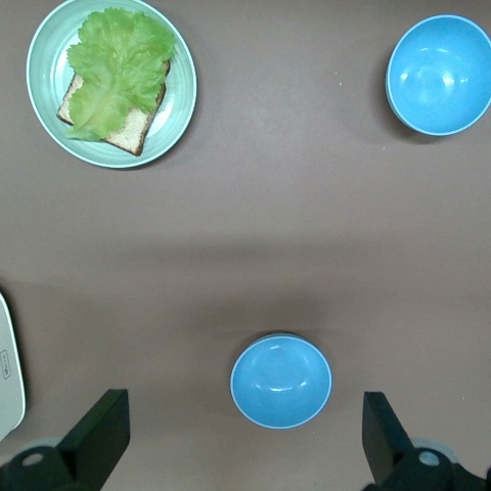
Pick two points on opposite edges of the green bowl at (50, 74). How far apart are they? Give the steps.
True size ~ 20.1 cm
Edges: (27, 83), (195, 83)
Apparent size = 195 - 27 = 168 px
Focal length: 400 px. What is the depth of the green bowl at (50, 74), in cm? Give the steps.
Depth = focal length * true size / apparent size = 400 * 20.1 / 168 = 47.9 cm
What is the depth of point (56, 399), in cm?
57.3
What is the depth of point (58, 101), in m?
0.49
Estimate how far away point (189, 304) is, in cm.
55.5
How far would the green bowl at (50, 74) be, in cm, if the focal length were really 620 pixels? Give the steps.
Depth = focal length * true size / apparent size = 620 * 20.1 / 168 = 74.2 cm
